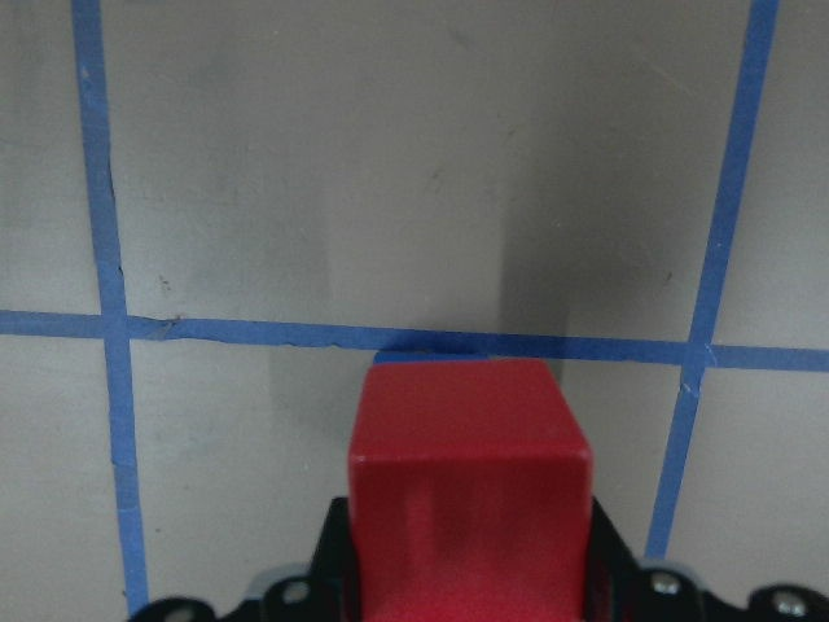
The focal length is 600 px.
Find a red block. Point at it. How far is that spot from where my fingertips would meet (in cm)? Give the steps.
Where the fingertips would meet: pixel (461, 528), depth ≈ 16.0 cm
Red block: pixel (470, 463), depth ≈ 12.3 cm
Ahead = object depth - fingertip depth = 12.3 - 16.0 = -3.7 cm
Right of the fingertips ≈ -0.1 cm
Down from the fingertips ≈ -2.6 cm
Straight-line distance = √(ahead² + right² + down²) = √((-3.7)² + (-0.1)² + (-2.6)²) = 4.5 cm
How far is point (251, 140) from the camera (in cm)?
22.0
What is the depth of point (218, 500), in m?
0.26
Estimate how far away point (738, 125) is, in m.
0.22
